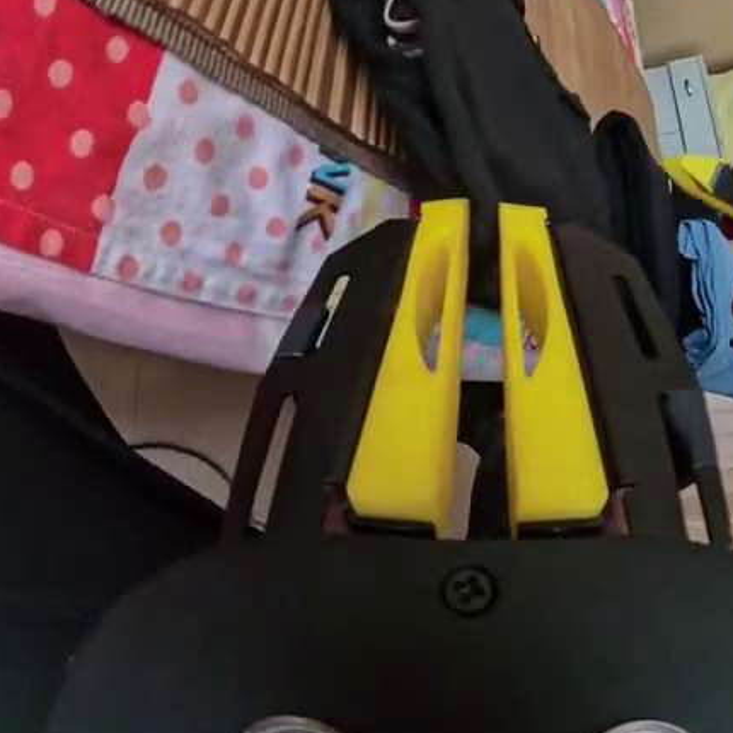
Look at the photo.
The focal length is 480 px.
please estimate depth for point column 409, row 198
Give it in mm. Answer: Approximately 272 mm
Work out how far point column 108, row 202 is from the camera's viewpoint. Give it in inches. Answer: Approximately 6.4 in
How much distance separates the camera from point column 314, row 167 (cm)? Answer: Approximately 21.8 cm
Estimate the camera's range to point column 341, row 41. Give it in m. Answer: Approximately 0.212 m
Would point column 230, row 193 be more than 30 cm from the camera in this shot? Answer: No
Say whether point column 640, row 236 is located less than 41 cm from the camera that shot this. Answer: No
